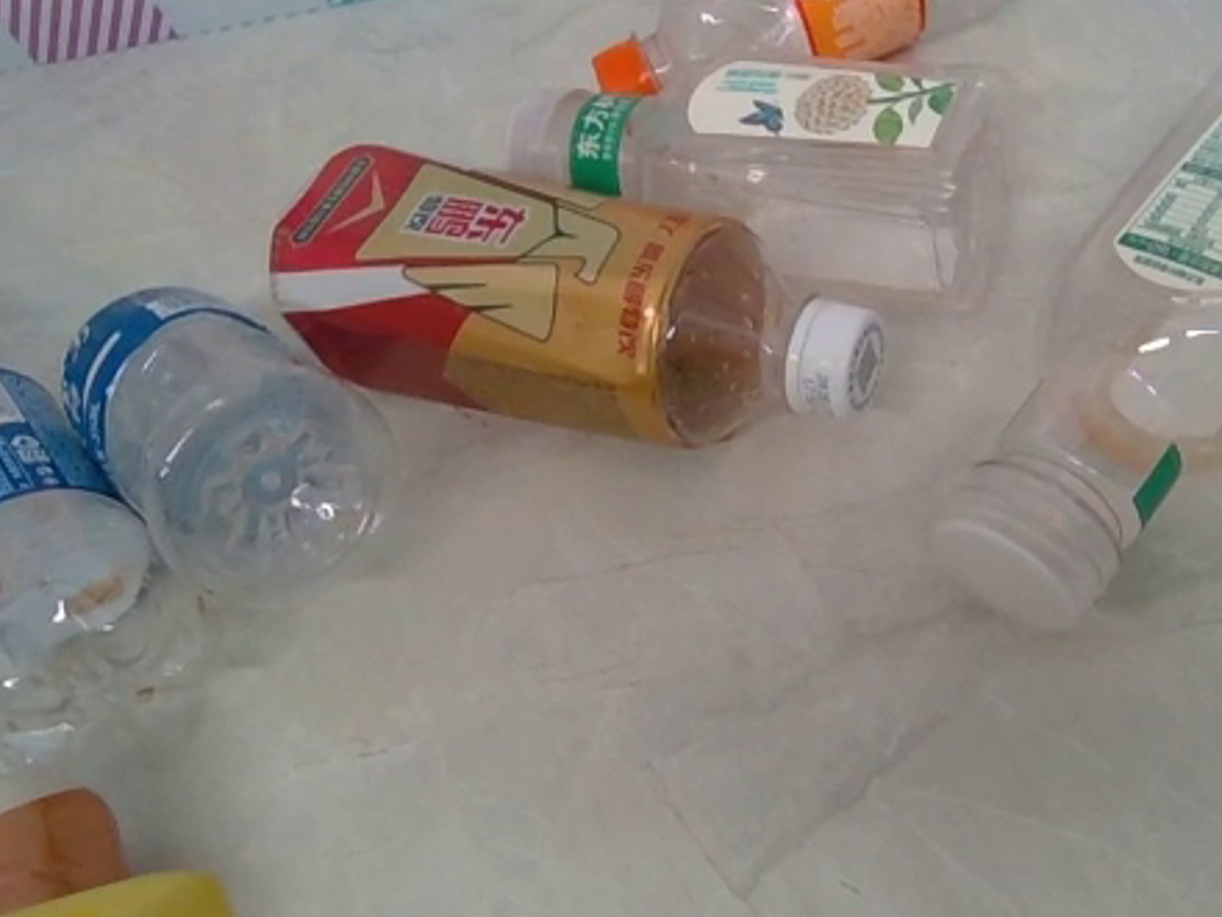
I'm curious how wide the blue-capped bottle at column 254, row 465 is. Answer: 6cm.
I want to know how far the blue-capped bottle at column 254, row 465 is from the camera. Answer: 28cm.
